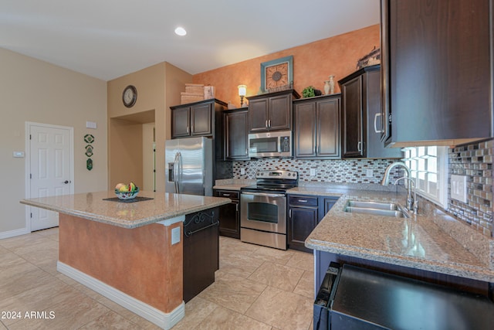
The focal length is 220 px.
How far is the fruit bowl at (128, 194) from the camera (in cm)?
211.9
